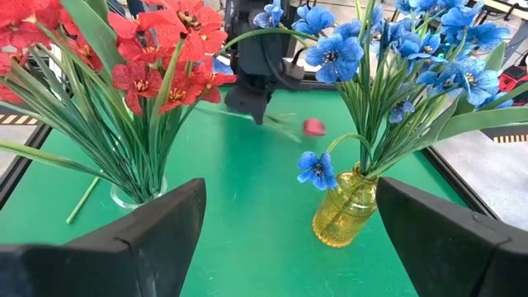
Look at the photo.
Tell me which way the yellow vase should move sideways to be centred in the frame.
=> Left
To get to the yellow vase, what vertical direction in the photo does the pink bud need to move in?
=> Down
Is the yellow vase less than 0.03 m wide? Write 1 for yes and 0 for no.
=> 0
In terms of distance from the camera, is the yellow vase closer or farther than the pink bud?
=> Closer
